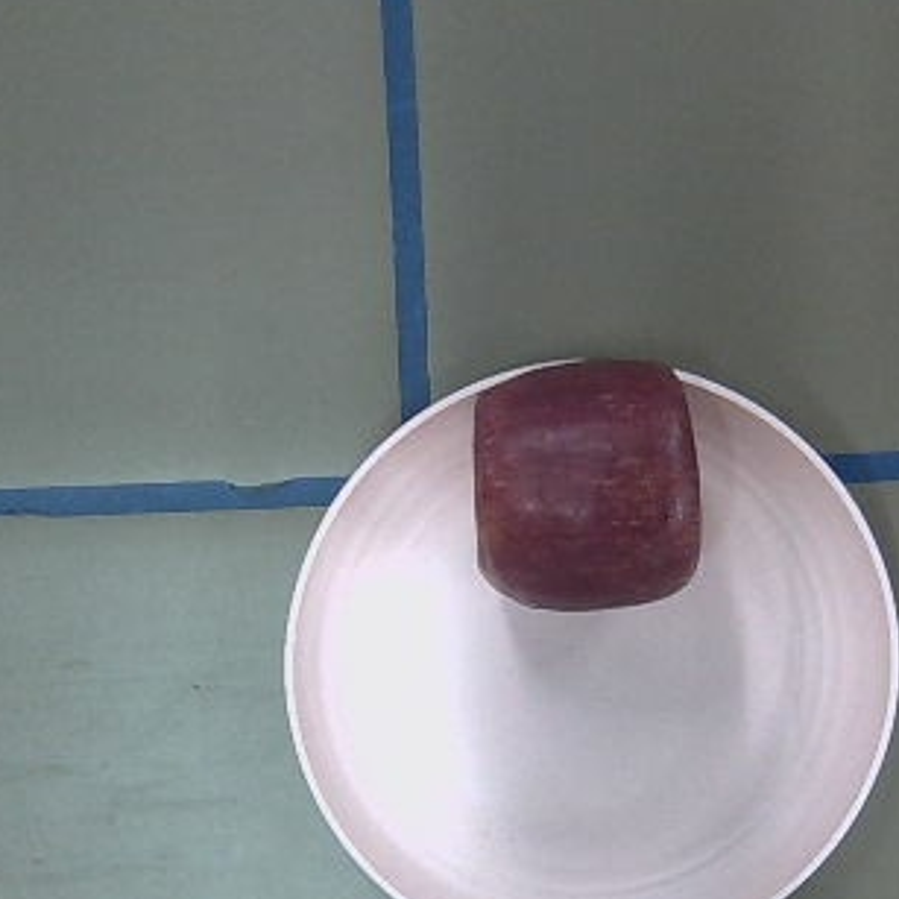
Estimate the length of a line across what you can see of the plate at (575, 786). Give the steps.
True span ≈ 19.6 cm
Edges: (285, 666), (897, 666)
Apparent span = 897 - 285 = 612 px
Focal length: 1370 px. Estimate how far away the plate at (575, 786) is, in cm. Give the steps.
Depth = focal length · true span / apparent span = 1370 · 19.6 / 612 = 43.9 cm
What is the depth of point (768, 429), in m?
0.427
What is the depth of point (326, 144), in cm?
43.6
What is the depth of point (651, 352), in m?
0.449
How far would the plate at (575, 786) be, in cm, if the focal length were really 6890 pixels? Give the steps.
Depth = focal length · true span / apparent span = 6890 · 19.6 / 612 = 220.7 cm
